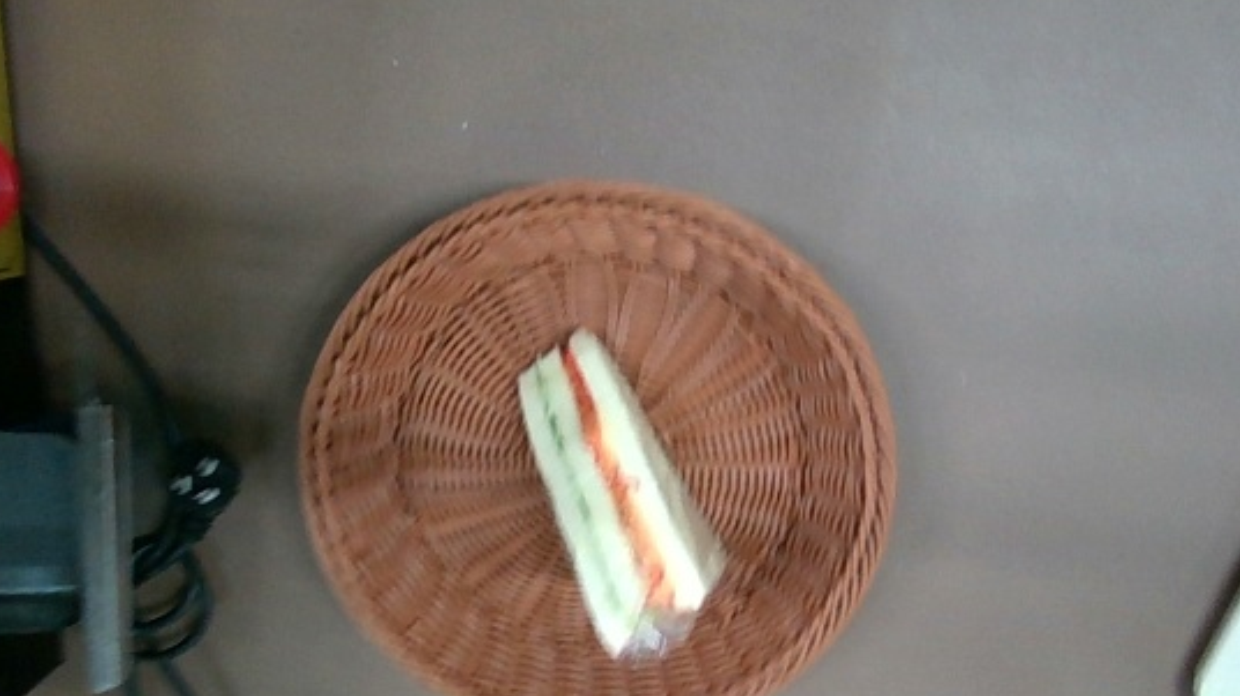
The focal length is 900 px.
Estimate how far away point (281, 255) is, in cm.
45.6
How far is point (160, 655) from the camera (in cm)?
50.7
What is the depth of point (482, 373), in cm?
46.0
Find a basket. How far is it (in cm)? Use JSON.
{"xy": [803, 382], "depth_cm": 45.2}
